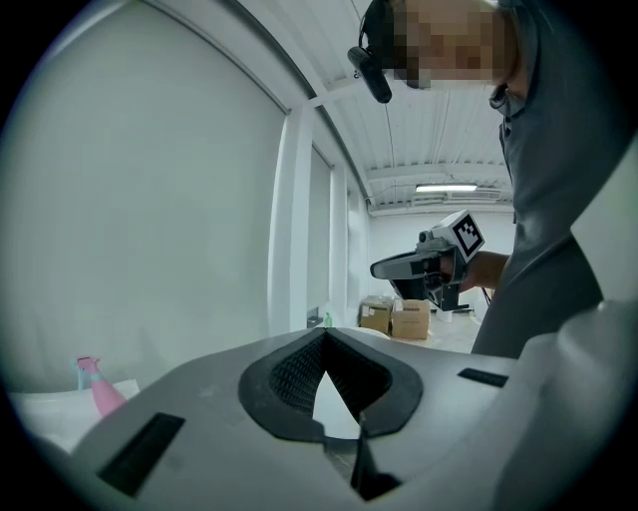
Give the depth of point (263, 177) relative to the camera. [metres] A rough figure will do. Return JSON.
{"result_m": 0.9}

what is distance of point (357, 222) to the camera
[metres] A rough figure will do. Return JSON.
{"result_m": 2.7}

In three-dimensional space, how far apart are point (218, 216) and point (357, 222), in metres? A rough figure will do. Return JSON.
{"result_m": 2.4}

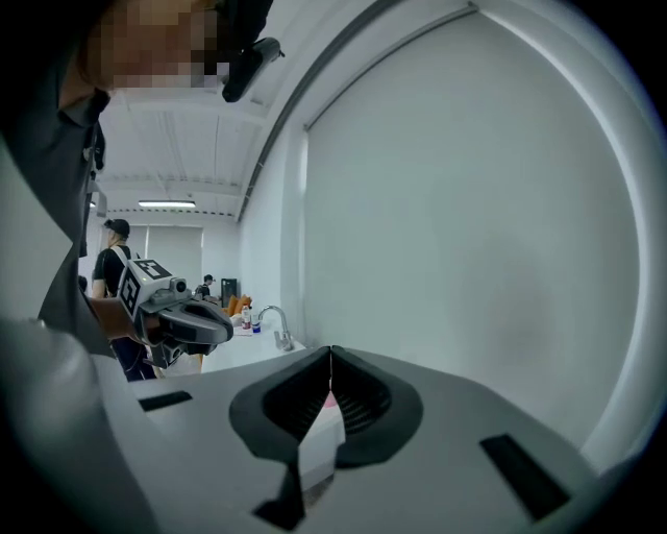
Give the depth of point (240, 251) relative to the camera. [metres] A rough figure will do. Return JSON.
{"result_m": 3.6}

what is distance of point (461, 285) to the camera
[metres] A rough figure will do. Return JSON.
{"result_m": 0.4}

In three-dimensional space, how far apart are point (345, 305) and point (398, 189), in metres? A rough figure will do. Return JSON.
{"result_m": 0.6}

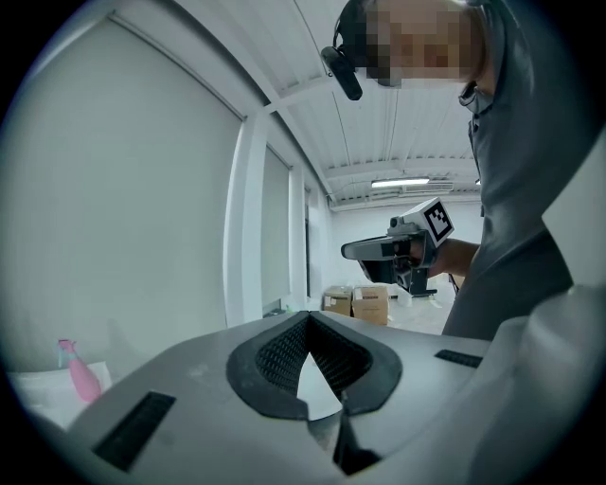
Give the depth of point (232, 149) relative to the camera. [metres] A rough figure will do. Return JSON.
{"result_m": 1.0}

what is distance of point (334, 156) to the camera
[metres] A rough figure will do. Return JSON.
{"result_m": 2.3}

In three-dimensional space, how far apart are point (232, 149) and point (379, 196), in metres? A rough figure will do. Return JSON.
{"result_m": 3.7}

